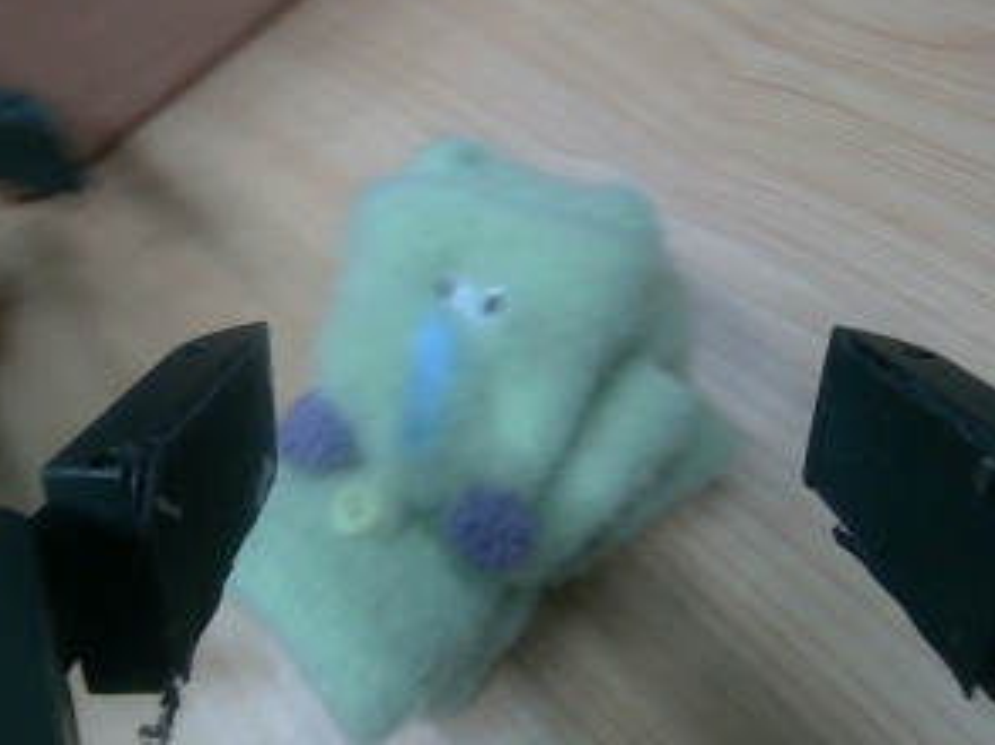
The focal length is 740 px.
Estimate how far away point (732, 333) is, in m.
0.179
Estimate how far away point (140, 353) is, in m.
0.214
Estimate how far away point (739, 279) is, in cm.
18.5
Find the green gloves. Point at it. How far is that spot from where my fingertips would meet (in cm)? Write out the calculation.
Where the fingertips would meet: at (527, 380), depth ≈ 11.2 cm
Green gloves: at (482, 404), depth ≈ 13.6 cm
Forward = object depth − fingertip depth = 13.6 − 11.2 = 2.4 cm
Right of the fingertips ≈ -0.6 cm
Down from the fingertips ≈ 0.6 cm
Distance = √(forward² + right² + down²) = √(2.4² + (-0.6)² + 0.6²) = 2.5 cm
